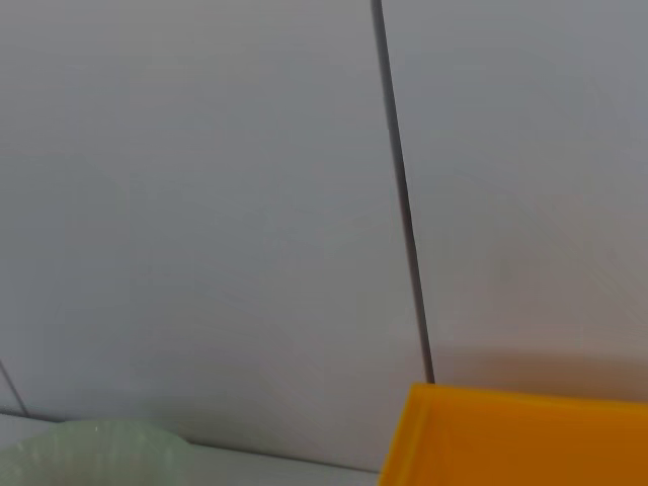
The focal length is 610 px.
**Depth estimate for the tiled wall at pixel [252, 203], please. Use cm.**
37.0

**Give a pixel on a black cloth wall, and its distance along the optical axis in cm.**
No black cloth wall in view

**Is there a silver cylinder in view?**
No

